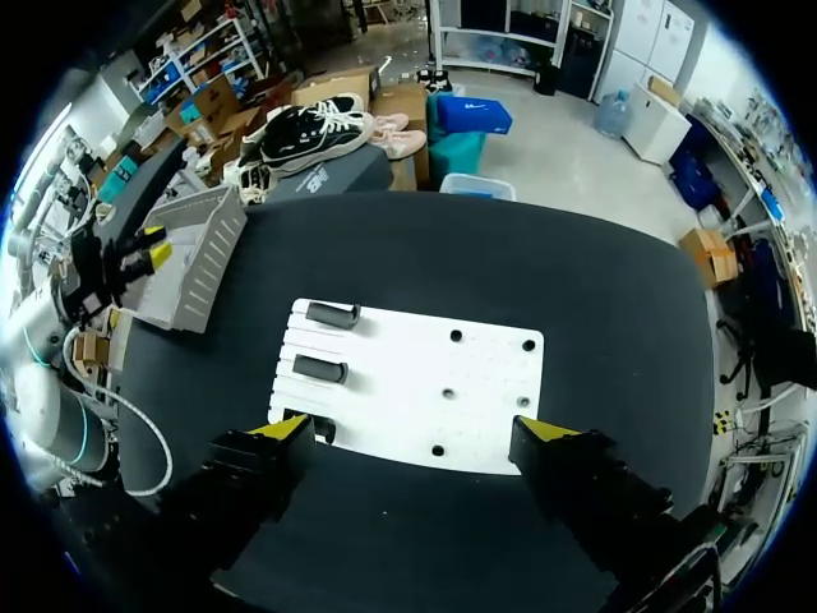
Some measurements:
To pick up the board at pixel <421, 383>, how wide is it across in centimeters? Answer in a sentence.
That'd be about 15.9 cm.
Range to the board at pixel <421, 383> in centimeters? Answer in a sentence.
It's 27.3 cm away.
